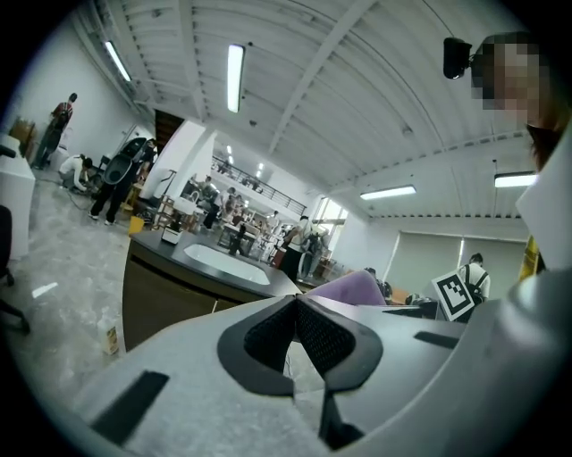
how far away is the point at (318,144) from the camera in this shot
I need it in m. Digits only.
2.36

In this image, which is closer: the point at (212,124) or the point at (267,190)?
point at (212,124)

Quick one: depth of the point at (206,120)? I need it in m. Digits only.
2.43

